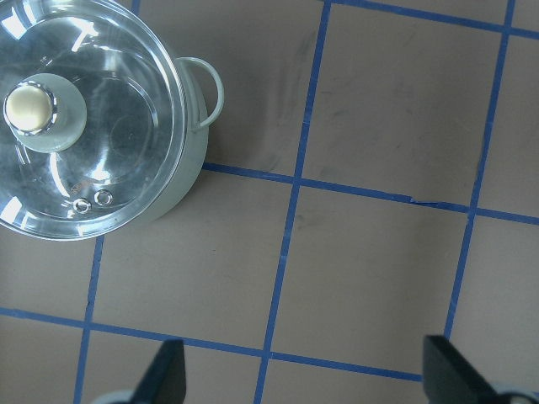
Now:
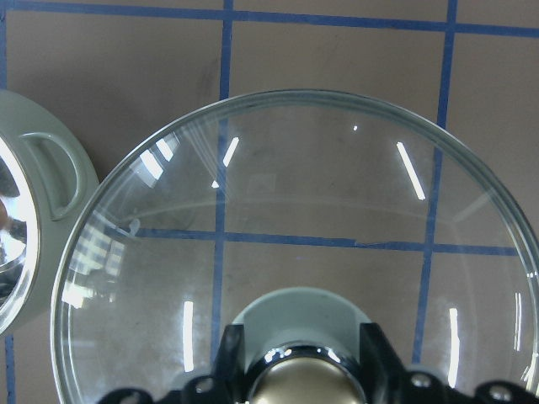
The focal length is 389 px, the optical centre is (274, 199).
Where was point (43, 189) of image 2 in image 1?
[190, 103]
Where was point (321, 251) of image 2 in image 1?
[381, 203]
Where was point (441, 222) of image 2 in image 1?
[485, 189]
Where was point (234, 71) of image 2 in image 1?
[328, 43]
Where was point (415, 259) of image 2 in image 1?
[460, 220]
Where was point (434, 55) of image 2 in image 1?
[491, 51]
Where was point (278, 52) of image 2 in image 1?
[365, 33]
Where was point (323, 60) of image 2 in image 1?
[402, 43]
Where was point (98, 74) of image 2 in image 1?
[214, 32]
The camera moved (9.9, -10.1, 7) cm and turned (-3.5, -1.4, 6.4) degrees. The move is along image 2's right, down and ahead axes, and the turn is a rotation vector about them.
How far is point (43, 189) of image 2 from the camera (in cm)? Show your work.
In image 1: (190, 103)
Lens distortion: small
Without the rotation = (190, 103) rotated by (3.5, 1.4, -6.4) degrees = (187, 88)
Disparity in x = 187 - 43 = 144 px
Pixels from centre = 187 - 274 = -87 px
Depth = (focal length × move right - pixels from centre × move ahead) / disparity = (389 × 9.9 - (-87) × 7) / 144 = (3851.1 - (-609)) / 144 = 4460.1 / 144 = 31.0 cm
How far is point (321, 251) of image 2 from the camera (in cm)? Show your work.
In image 1: (381, 203)
Lens distortion: small
Without the rotation = (381, 203) rotated by (3.5, 1.4, -6.4) degrees = (390, 167)
Disparity in y = 167 - 251 = -84 px
Pixels from centre = 167 - 199 = -32 px
Depth = (focal length × move down - pixels from centre × move ahead) / disparity = (389 × (-10.1) - (-32) × 7) / (-84) = (-3928.9 - (-224)) / (-84) = -3704.9 / (-84) = 44.1 cm
